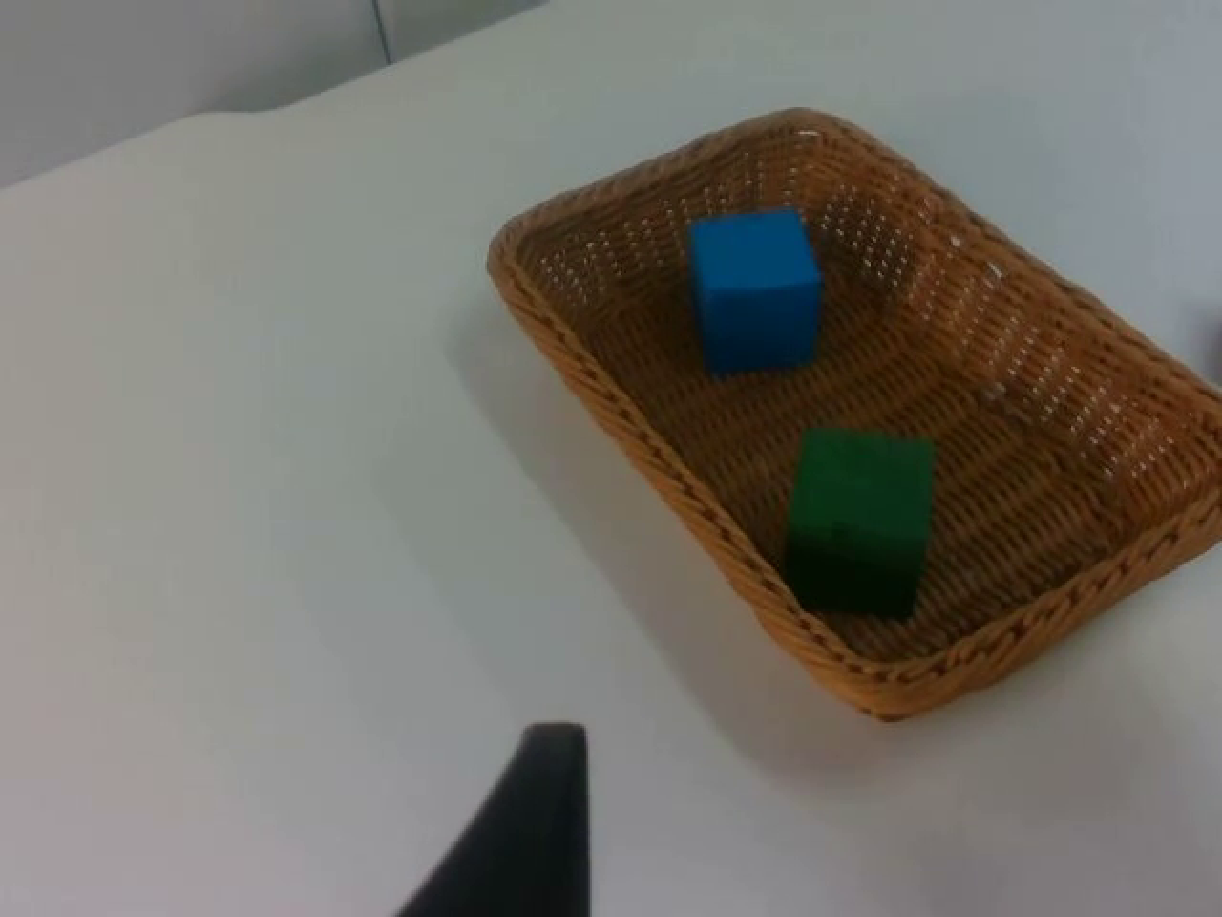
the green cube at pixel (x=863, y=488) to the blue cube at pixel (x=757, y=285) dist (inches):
5
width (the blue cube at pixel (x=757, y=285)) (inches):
2
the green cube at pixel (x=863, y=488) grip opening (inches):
2
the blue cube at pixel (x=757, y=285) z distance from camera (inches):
20
